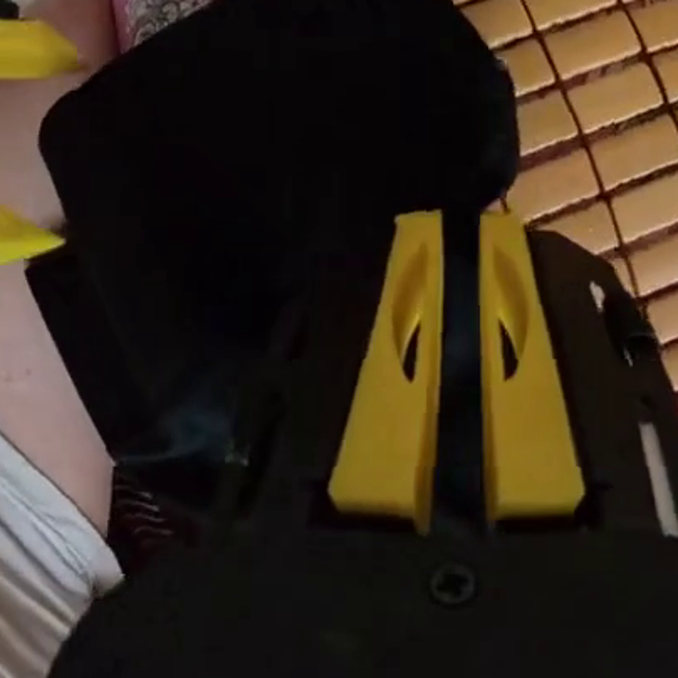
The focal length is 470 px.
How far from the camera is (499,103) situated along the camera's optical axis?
0.530ft

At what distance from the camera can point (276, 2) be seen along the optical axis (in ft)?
0.594

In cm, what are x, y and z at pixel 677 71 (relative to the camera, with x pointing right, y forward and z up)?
(13.6, 13.6, 10.5)

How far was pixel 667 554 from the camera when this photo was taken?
0.152ft

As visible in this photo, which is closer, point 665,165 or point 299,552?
point 299,552

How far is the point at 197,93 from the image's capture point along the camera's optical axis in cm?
20.5

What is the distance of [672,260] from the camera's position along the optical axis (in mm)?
157

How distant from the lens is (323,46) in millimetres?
179

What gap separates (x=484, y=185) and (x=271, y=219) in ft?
0.309

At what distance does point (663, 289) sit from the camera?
0.161m

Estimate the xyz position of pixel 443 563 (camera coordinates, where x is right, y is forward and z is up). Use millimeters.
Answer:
(11, 53, -27)

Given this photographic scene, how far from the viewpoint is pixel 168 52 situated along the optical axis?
205 millimetres

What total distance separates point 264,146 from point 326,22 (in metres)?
0.062

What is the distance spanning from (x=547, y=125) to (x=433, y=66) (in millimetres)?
53

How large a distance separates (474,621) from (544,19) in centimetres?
20.1

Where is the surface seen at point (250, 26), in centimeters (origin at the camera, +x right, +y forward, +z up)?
(-4.8, 18.8, 14.0)

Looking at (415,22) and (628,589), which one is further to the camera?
(415,22)

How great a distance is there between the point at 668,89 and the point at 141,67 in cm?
25.6

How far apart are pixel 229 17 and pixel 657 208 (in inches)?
8.45

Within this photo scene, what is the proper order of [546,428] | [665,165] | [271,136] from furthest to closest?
[271,136]
[665,165]
[546,428]

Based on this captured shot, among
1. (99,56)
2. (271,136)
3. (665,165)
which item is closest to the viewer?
(665,165)

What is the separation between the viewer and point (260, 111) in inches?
7.70

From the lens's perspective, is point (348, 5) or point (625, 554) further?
point (348, 5)
